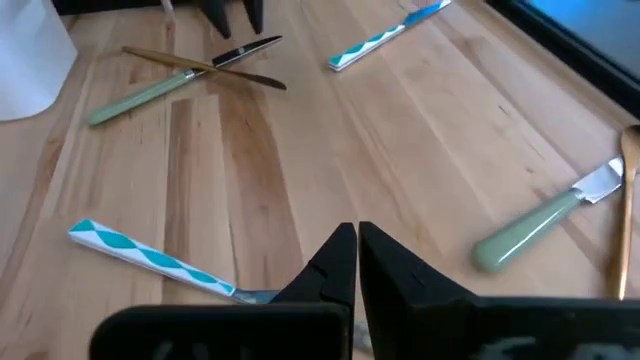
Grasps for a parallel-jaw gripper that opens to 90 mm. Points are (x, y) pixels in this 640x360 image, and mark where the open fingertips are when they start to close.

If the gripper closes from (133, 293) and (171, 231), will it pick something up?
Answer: Yes

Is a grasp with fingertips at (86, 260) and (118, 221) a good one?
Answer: Yes

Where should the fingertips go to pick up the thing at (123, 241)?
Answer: [[134, 285], [170, 238]]

